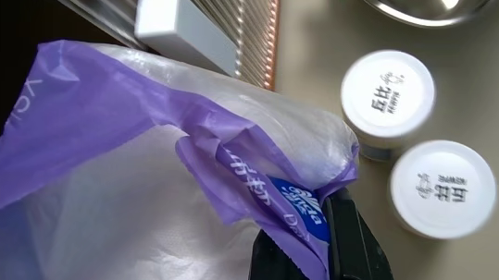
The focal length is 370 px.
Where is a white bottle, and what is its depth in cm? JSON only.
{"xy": [388, 88], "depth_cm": 19.0}
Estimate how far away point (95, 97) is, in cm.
7.9
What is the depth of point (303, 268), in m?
0.069
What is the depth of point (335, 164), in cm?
9.5
